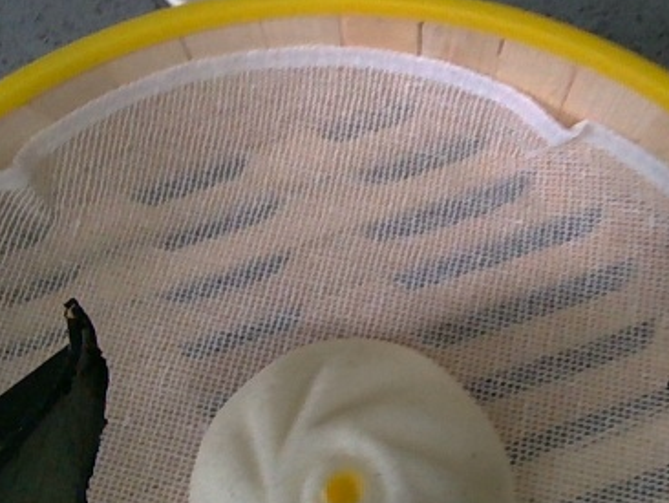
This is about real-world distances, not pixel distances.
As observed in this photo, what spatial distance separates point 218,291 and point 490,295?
0.196ft

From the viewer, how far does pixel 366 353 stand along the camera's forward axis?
5.13 inches

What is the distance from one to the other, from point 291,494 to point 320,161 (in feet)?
0.263

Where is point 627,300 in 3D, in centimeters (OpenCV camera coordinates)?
(6.2, 1.0, 15.4)

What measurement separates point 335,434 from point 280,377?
17mm

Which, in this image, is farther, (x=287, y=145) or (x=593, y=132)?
(x=287, y=145)

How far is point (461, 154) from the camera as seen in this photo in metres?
0.167

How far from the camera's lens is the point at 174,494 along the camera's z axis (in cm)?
14.9

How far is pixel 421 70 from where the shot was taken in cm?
15.9

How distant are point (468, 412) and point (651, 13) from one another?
5.81 inches

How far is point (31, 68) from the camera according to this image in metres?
0.146

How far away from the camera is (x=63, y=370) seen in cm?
8.9

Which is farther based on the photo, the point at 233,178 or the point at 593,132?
the point at 233,178

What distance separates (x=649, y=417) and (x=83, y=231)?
0.128 metres

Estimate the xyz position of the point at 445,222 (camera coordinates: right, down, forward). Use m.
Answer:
(0.025, -0.007, 0.164)

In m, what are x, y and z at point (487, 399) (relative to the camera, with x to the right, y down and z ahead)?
(0.031, 0.030, 0.151)

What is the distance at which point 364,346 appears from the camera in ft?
0.434

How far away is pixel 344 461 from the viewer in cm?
11.5

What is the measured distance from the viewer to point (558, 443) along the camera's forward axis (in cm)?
14.6

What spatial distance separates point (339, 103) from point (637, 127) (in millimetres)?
65
